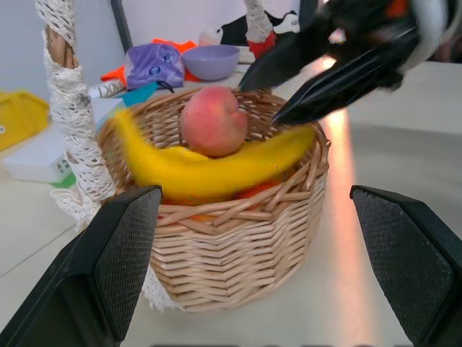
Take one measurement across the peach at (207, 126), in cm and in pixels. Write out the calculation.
True size ≈ 6.3 cm
Opposite edges: (185, 141), (238, 106)
Apparent size = sqrt((238 - 185)^2 + (141 - 106)^2) = 64 px
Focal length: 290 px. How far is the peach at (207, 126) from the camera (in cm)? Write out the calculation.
Depth = focal length * true size / apparent size = 290 * 6.3 / 64 = 28.5 cm
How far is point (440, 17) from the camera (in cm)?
14.3
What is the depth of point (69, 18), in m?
0.132
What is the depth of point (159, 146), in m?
0.327
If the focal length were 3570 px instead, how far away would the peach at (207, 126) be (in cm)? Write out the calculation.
Depth = focal length * true size / apparent size = 3570 * 6.3 / 64 = 351.4 cm
